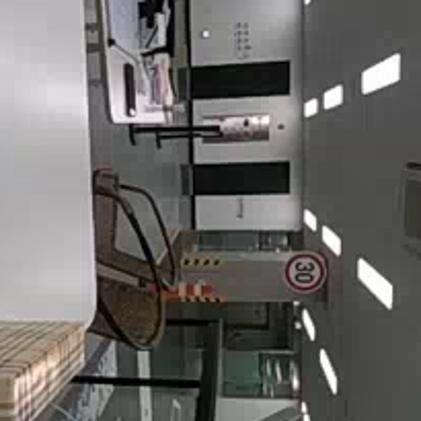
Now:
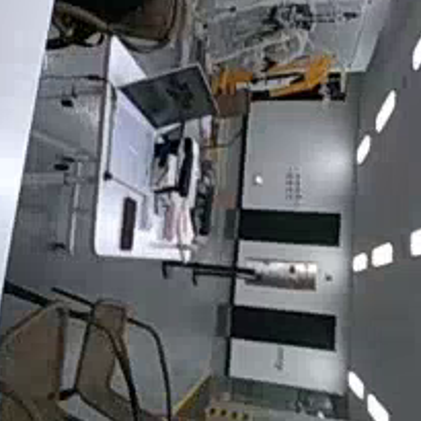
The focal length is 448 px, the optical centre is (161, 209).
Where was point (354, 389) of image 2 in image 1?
[308, 224]
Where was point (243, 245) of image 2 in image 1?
[197, 104]
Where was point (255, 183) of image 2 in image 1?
[203, 38]
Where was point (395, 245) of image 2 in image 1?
[346, 86]
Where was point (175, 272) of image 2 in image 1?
[141, 138]
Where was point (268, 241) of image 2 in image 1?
[220, 97]
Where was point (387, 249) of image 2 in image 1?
[337, 91]
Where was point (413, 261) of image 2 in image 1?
[364, 99]
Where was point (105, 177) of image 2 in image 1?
[109, 43]
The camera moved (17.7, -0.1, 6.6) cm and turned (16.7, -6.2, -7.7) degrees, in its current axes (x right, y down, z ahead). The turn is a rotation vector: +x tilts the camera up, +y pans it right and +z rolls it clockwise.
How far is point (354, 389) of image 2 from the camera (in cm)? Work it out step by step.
In image 1: (308, 224)
Lens distortion: small
Corrected for the turn = (308, 224) rotated by (-16.7, 6.2, 7.7) degrees = (362, 389)
Disparity in x = 362 − 354 = 8 px, too small to triangulate
Depth by eye ≈ 880.4 cm
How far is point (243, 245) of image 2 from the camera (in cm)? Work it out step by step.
In image 1: (197, 104)
Lens distortion: small
Corrected for the turn = (197, 104) rotated by (-16.7, 6.2, 7.7) degrees = (250, 245)
Disparity in x = 250 − 243 = 7 px, too small to triangulate
Depth by eye ≈ 1083.9 cm
